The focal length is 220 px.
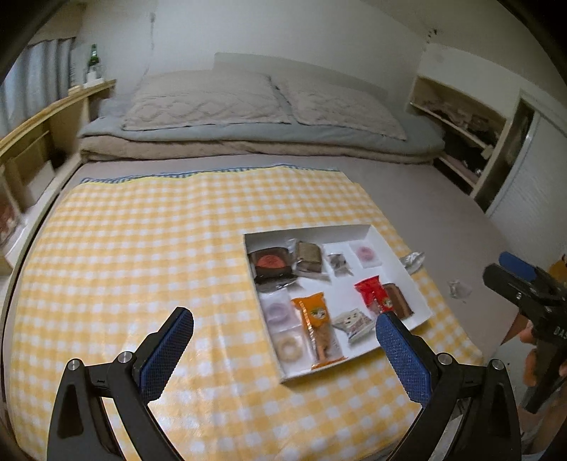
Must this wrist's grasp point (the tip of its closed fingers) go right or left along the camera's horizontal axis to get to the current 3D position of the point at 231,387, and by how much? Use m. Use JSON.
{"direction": "left", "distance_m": 0.081}

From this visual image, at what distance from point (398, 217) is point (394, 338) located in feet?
2.429

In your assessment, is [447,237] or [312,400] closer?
[312,400]

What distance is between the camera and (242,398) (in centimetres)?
28.9

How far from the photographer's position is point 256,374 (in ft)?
1.061

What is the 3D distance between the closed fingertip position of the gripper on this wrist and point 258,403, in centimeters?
26.5

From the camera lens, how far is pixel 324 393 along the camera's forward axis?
312mm

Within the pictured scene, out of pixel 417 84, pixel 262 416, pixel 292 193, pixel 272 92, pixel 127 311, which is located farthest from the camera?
pixel 417 84

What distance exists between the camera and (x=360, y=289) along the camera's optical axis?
1.545 ft

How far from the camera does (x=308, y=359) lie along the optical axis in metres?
0.356

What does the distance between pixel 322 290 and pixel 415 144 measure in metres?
1.143

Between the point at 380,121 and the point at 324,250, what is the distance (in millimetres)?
919

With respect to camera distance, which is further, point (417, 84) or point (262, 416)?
point (417, 84)

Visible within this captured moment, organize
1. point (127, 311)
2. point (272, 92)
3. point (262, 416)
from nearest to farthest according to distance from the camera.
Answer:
point (262, 416) → point (127, 311) → point (272, 92)

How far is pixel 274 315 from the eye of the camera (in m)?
0.402

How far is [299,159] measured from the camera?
85.6cm

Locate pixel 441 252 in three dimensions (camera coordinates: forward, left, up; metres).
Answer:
(0.655, -0.563, -0.021)

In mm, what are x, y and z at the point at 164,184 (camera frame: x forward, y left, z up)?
(588, 356, 186)

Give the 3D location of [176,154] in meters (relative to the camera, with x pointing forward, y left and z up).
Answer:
(0.698, 0.387, 0.330)

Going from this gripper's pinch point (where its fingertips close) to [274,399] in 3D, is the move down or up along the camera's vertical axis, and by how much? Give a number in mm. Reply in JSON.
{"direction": "down", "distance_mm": 207}

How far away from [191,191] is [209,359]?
457mm

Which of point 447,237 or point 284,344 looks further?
point 447,237

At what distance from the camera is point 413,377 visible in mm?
63

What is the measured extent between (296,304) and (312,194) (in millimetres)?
389

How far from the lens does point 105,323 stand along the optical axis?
0.974ft

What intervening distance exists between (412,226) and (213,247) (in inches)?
25.92

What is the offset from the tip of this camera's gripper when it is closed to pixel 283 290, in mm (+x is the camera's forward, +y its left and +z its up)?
(309, -1, -54)
